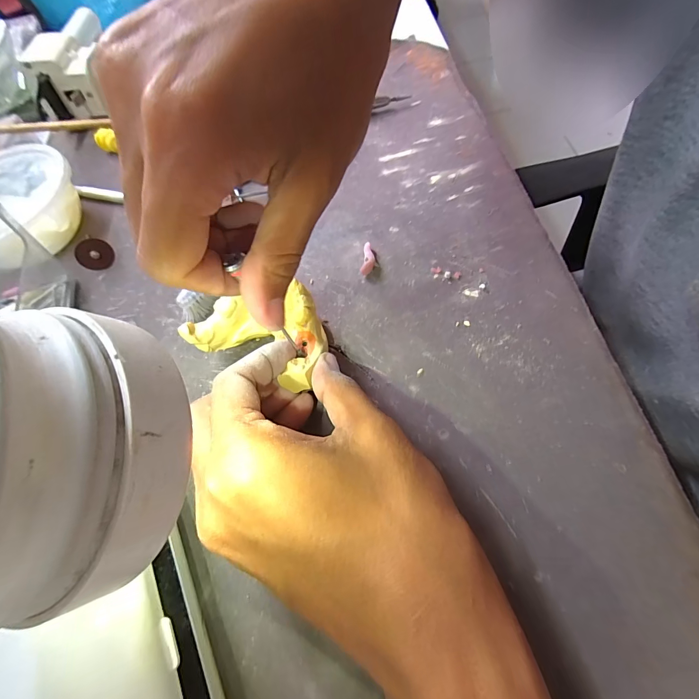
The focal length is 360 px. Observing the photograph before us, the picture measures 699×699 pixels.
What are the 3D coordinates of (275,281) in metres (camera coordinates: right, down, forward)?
(-0.028, -0.026, 0.134)

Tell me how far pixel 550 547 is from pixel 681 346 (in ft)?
0.648

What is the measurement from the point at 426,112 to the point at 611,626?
33.6 cm

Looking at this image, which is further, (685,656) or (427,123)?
(427,123)

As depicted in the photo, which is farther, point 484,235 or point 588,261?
point 588,261

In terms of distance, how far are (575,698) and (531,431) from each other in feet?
0.315

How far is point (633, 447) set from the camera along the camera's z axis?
161mm

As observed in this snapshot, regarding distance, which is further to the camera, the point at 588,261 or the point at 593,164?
the point at 593,164

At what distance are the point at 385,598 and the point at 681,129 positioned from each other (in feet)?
1.019

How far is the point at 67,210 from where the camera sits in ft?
0.854

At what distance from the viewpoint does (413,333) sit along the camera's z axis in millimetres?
203

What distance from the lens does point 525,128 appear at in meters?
1.474

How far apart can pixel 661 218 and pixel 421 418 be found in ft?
0.713

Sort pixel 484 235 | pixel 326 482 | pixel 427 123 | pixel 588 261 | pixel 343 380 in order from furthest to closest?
pixel 588 261 > pixel 427 123 > pixel 484 235 > pixel 343 380 > pixel 326 482

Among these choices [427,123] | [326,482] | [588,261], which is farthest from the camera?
[588,261]

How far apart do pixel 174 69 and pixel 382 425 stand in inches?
4.87

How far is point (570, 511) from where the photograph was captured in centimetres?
15.4

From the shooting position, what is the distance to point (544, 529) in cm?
15.2

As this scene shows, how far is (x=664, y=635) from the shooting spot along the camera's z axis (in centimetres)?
13.2

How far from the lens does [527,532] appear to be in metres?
0.153

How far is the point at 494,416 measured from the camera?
177 millimetres

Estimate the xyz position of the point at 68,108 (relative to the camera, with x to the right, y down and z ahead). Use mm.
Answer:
(-262, -225, 335)

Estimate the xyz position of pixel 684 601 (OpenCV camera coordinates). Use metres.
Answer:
(0.126, 0.095, 0.135)
